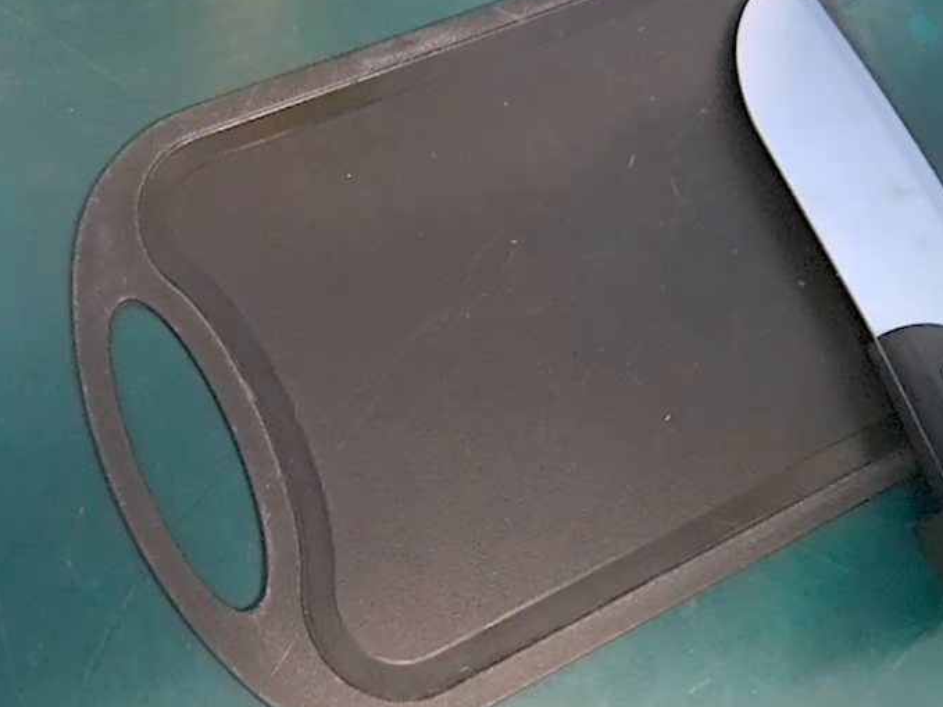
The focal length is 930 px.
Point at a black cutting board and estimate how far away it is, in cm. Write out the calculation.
Location: (482, 268)
Opposite edges: (112, 488), (817, 245)
Size in pixels = sqrt((817 - 112)^2 + (488 - 245)^2) = 746 px
Actual size ≈ 25.3 cm
Distance from the camera = focal length * actual size / size in pixels = 930 * 25.3 / 746 = 31.5 cm
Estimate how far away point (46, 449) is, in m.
0.277
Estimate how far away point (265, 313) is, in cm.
29.6
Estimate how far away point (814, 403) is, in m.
0.313
